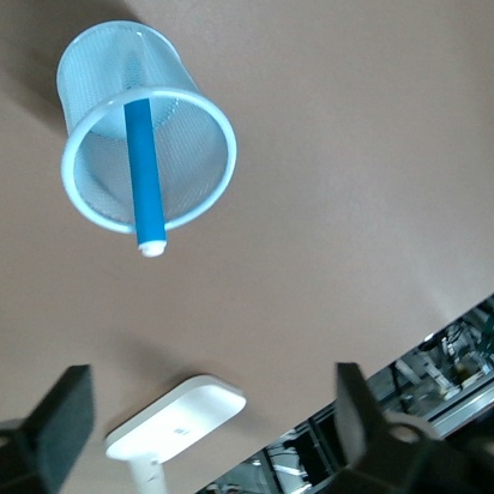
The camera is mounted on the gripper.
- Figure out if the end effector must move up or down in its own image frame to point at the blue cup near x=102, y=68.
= up
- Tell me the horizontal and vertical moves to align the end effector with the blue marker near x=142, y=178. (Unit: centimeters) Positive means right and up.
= (-4.4, 6.6)
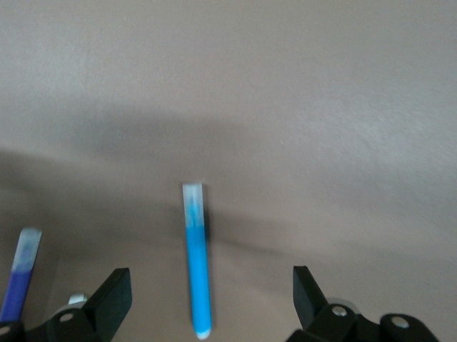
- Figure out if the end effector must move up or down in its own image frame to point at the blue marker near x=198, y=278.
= down
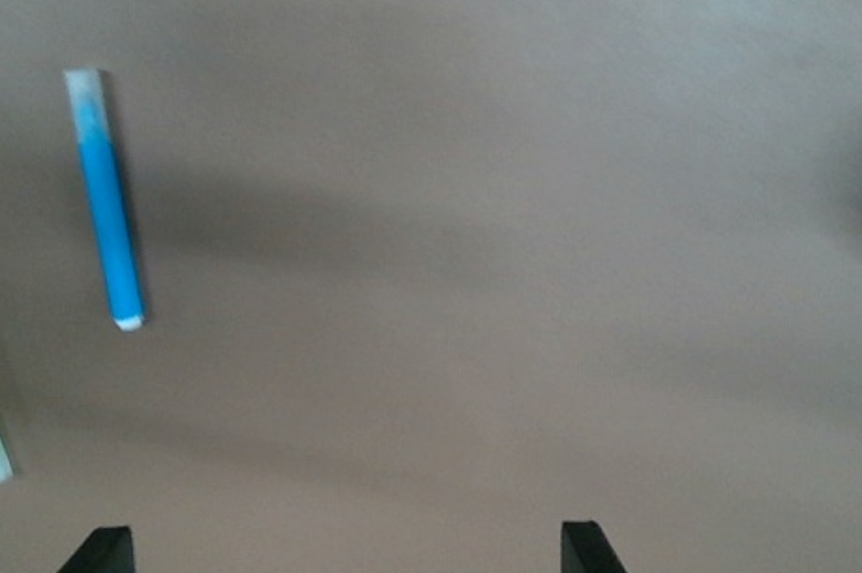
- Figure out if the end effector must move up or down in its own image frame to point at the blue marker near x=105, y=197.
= up
